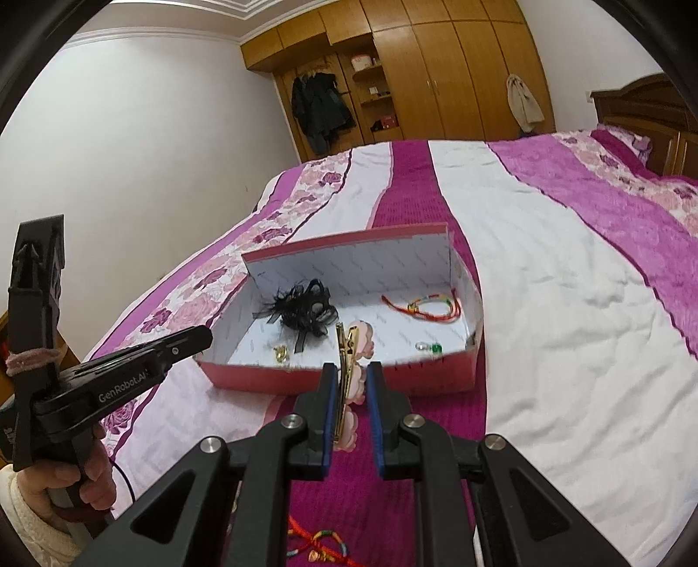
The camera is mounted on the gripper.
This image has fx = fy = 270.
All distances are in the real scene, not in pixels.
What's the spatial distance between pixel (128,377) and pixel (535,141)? 1.465 m
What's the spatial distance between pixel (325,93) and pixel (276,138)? 0.785 m
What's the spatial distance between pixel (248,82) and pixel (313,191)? 2.364 m
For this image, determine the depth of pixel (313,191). 1.056 m
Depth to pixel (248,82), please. 2.025 m
